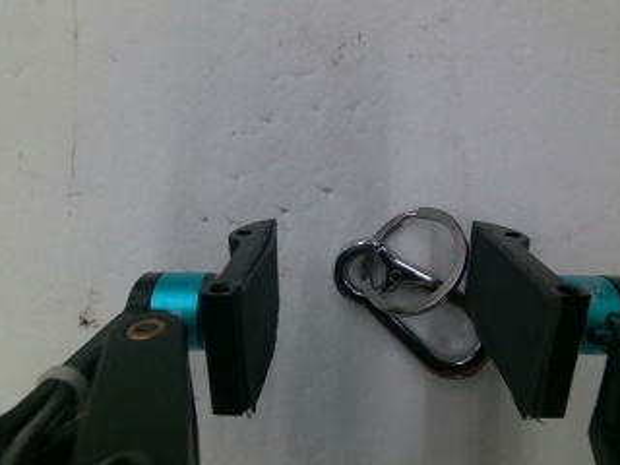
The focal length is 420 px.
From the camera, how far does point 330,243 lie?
12.3cm

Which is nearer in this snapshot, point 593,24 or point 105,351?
point 105,351

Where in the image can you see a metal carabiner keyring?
(411, 291)

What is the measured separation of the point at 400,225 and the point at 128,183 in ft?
0.284

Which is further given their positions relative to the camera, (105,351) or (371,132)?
(371,132)

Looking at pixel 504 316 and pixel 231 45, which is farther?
pixel 231 45

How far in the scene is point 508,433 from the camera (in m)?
0.111

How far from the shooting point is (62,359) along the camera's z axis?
14.0 centimetres

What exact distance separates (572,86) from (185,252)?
4.80 inches

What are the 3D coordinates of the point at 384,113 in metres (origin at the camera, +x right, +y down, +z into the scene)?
(0.022, -0.035, 0.121)

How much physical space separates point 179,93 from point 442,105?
8.1 centimetres

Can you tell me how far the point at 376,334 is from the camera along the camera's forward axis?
119 millimetres

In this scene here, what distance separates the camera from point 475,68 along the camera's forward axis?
0.382ft

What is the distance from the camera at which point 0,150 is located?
14.8cm

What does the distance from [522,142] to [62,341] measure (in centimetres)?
15.4

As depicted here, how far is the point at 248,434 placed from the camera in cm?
12.6

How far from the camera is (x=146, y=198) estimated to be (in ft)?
0.446

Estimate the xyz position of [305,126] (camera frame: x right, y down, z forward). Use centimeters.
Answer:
(-0.1, -3.2, 12.6)
